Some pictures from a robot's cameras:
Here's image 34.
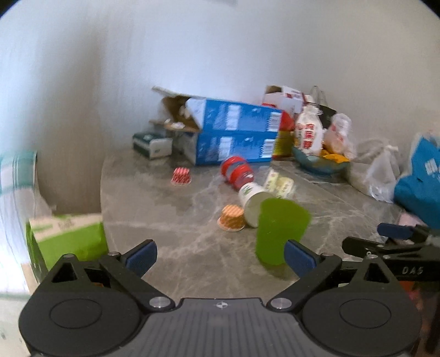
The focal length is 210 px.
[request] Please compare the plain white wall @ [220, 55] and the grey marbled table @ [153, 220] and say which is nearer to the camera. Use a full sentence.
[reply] From the camera's viewpoint, the closer of the plain white wall @ [220, 55] and the grey marbled table @ [153, 220] is the grey marbled table.
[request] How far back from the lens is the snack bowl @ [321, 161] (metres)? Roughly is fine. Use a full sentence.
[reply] The range from the camera to the snack bowl @ [321, 161] is 0.63 m.
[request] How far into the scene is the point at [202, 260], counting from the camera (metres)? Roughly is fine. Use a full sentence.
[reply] The point at [202, 260] appears at a camera distance of 0.28 m.
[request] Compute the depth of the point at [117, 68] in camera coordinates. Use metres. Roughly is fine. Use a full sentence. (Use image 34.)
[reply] From where the picture was taken, the point at [117, 68] is about 0.55 m away.
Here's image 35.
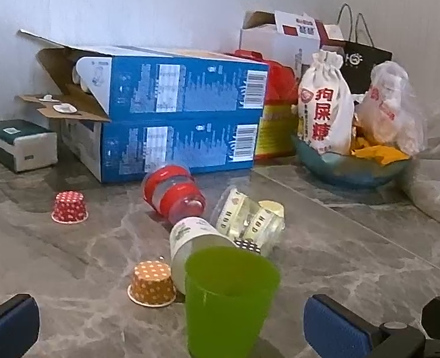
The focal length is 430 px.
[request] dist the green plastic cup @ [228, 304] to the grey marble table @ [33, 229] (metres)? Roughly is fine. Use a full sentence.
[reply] The distance separating the green plastic cup @ [228, 304] and the grey marble table @ [33, 229] is roughly 0.32 m.
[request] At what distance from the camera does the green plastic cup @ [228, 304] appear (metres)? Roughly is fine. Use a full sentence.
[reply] The distance from the camera to the green plastic cup @ [228, 304] comes out to 0.30 m.
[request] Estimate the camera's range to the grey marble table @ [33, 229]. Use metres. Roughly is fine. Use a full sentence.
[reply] The range from the camera to the grey marble table @ [33, 229] is 0.50 m.
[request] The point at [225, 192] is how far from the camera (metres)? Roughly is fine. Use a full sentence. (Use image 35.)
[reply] The point at [225, 192] lies at roughly 0.70 m from the camera.
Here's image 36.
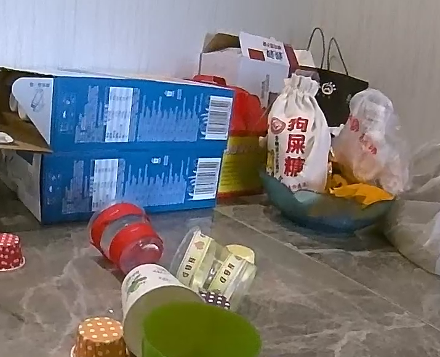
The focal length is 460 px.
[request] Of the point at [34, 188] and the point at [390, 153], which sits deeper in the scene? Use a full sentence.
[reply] Looking at the point at [34, 188] and the point at [390, 153], the one further back is the point at [390, 153].
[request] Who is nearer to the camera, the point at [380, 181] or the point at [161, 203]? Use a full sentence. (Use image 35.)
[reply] Between the point at [380, 181] and the point at [161, 203], the lens is nearest to the point at [161, 203].
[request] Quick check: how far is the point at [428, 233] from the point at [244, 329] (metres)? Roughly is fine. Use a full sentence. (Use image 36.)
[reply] The point at [428, 233] and the point at [244, 329] sit about 0.49 m from each other.
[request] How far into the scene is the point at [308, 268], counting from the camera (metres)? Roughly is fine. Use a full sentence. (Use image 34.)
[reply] Measured from the camera, the point at [308, 268] is 0.10 m away.
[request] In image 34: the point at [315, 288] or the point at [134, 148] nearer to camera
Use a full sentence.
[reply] Of the point at [315, 288] and the point at [134, 148], nearest the camera position is the point at [315, 288].
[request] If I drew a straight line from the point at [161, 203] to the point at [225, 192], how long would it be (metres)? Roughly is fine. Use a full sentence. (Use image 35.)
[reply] The 3D distance between the point at [161, 203] and the point at [225, 192] comes to 0.18 m.
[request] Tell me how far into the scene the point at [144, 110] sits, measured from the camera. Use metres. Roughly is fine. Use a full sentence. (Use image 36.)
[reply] From where the picture was taken, the point at [144, 110] is about 0.64 m away.
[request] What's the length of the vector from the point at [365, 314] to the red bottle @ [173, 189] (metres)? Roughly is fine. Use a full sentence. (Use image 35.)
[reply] The estimated distance from the red bottle @ [173, 189] to the point at [365, 314] is 0.28 m.
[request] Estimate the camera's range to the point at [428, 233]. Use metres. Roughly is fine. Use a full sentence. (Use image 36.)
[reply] The scene depth at the point at [428, 233] is 0.66 m.
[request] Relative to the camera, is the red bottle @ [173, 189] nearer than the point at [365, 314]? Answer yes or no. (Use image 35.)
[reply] No.
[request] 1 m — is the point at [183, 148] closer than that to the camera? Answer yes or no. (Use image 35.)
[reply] Yes.
